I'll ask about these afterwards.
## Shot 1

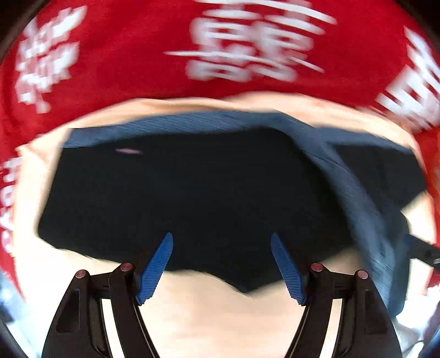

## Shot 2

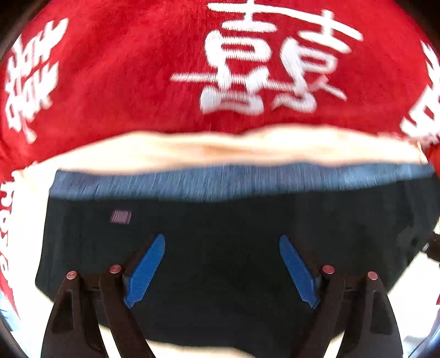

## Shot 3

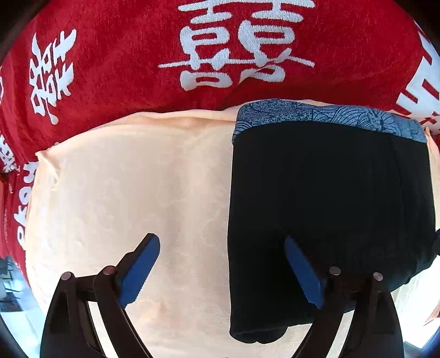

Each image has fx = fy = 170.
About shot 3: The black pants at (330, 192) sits 12 cm from the camera.
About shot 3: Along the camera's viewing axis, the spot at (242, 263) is 12 cm out.
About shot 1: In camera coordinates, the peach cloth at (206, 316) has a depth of 16 cm.
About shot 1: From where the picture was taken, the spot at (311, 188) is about 20 cm away.
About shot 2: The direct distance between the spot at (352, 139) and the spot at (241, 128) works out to 18 cm.
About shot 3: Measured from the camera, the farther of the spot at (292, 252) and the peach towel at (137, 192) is the peach towel at (137, 192).
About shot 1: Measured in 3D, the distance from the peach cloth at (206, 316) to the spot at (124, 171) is 22 cm.
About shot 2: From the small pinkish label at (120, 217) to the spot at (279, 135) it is 23 cm.
